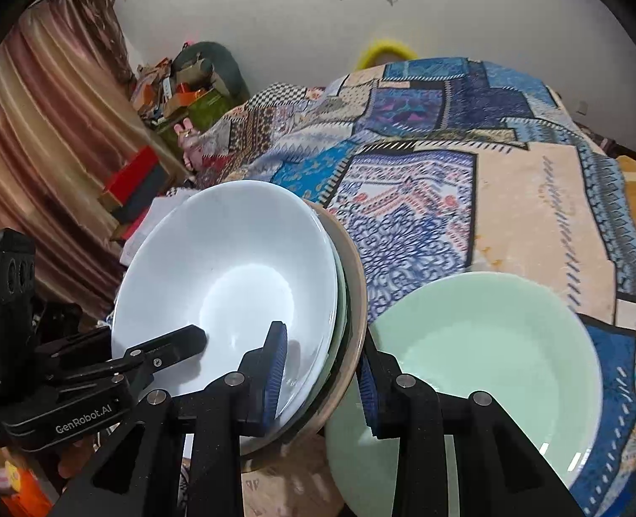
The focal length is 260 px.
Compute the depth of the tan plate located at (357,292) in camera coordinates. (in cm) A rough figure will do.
Looks like 10 cm.
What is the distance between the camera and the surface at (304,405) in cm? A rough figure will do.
8 cm or so.
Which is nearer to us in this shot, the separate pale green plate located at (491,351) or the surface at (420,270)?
The separate pale green plate located at (491,351), it seems.
